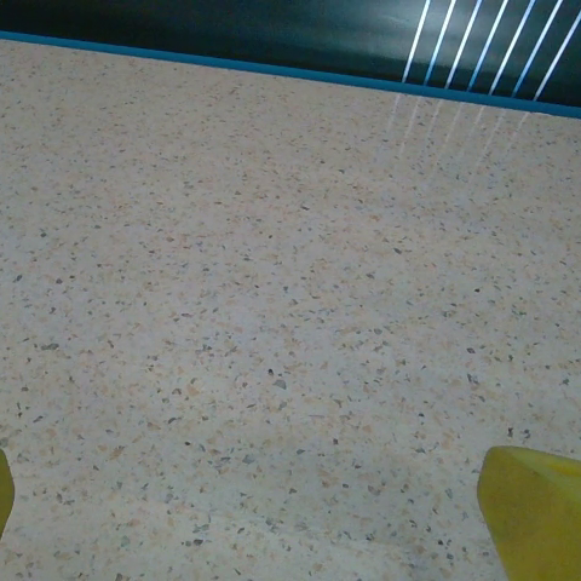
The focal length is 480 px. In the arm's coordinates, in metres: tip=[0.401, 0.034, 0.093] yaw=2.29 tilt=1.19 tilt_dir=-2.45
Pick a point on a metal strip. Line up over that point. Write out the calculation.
Metal strip: at (556, 63)
Going straight down, the gripper lands at: (228, 568)
Error right in the picture ~ 0.258 m
Error up in the picture ~ 0.349 m
Picture right, in the arm's axes = (cos(yaw), sin(yaw)) = (cos(2.29), sin(2.29)) = (-0.659, 0.752)
Picture up, in the arm's axes = (-sin(yaw), cos(yaw)) = (-0.752, -0.659)
Move = error right * picture right + error up * picture up = 0.258 * (-0.659, 0.752) + 0.349 * (-0.752, -0.659) = (-0.432, -0.036) m
New position = tip + move = (0.401, 0.034) + (-0.432, -0.036) = (-0.031, -0.002) m
Distance to move = sqrt((-0.432)**2 + (-0.036)**2) = 0.433 m
Lined up before moving (within 0.02 m)? 0.433 >= 0.02, so no
